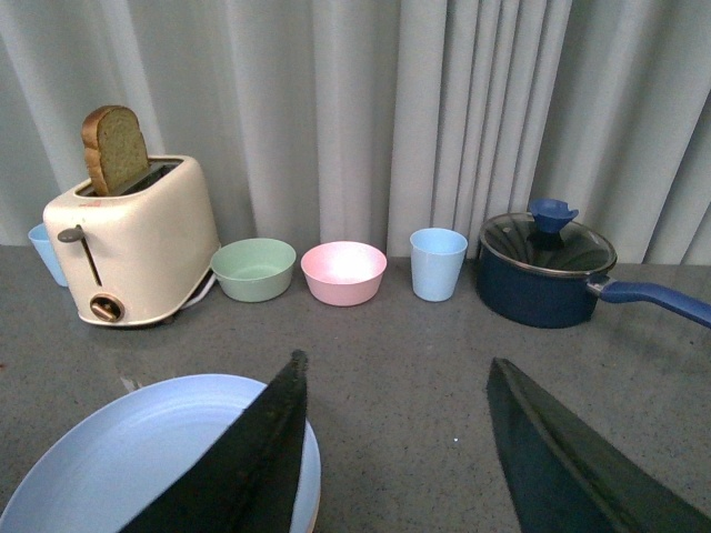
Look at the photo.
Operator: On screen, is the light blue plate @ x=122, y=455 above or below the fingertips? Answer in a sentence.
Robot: The light blue plate @ x=122, y=455 appears below the fingertips in the image.
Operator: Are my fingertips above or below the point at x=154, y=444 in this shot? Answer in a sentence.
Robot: In the shot, the fingertips are above the point at x=154, y=444.
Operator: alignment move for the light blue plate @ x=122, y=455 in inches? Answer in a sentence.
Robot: Shift 8.1 inches to the left and 9.8 inches down.
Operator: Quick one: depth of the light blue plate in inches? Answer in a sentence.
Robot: It's about 14.5 inches away.
